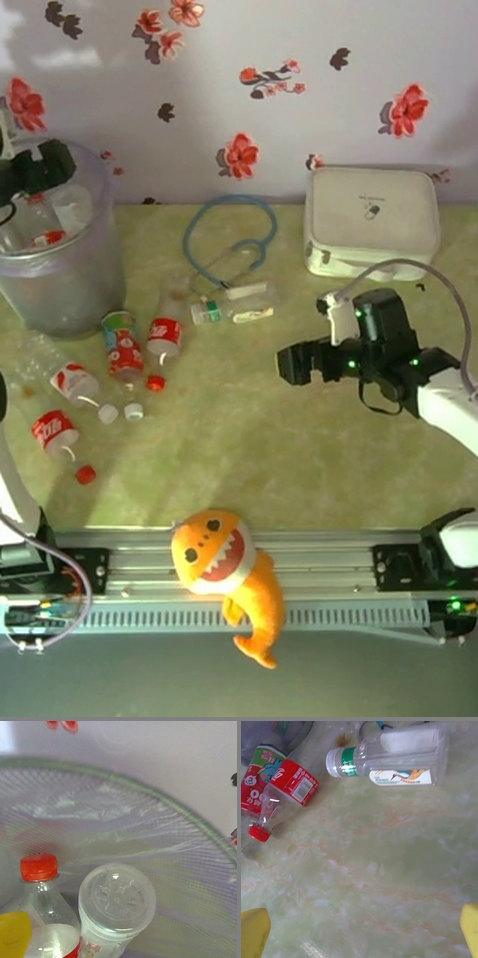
Camera distance of the point at <192, 730>? No need to be exact. -> 25 centimeters
Seen from the camera, which is farther off, the point at <214, 743> or the point at <34, 747>? -> The point at <34, 747>
Find the depth of the point at <8, 918>. No need to be exact. -> 8 centimeters
